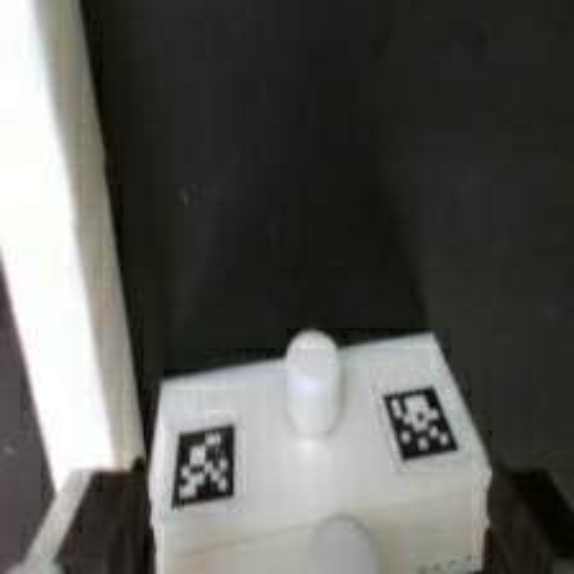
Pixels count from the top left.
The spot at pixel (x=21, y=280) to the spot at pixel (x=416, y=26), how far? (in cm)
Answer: 13.0 centimeters
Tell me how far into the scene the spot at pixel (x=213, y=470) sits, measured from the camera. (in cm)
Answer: 14.1 centimeters
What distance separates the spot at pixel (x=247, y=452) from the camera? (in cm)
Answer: 14.4 centimeters
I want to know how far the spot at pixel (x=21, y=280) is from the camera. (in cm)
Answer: 11.3 centimeters
